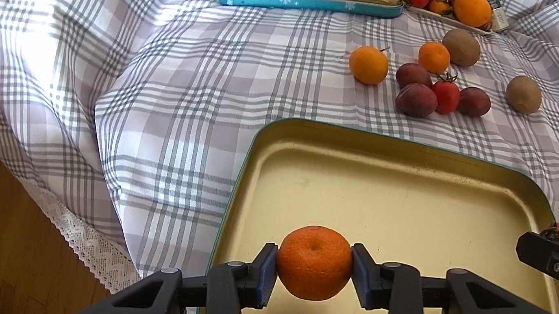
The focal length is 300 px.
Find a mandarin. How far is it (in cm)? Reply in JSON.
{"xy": [314, 262], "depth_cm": 12.5}
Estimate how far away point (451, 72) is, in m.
0.365
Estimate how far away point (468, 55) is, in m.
0.357
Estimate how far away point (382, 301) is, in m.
0.099
